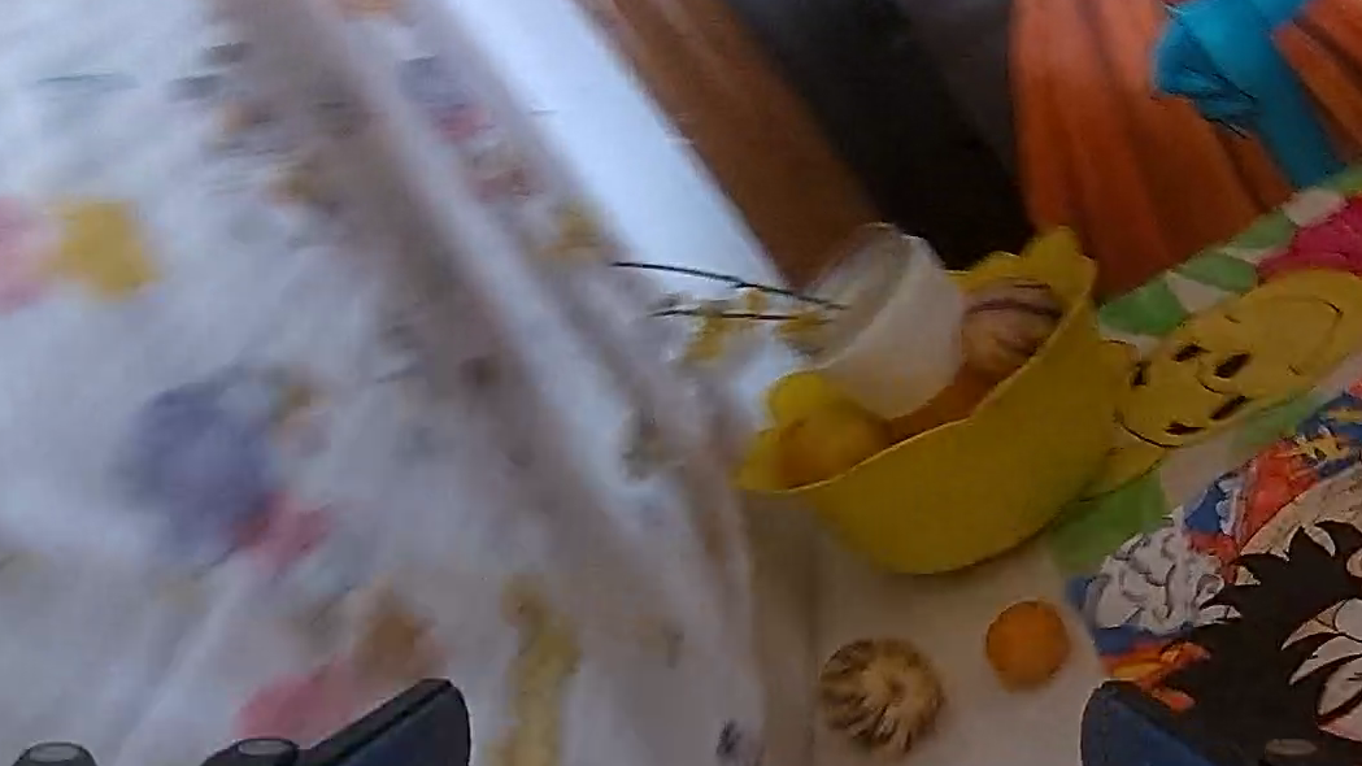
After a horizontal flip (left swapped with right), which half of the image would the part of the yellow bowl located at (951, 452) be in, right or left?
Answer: left
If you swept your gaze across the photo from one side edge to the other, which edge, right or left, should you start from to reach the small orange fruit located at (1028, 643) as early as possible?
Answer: right
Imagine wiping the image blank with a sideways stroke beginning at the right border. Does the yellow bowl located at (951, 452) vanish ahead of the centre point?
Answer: yes
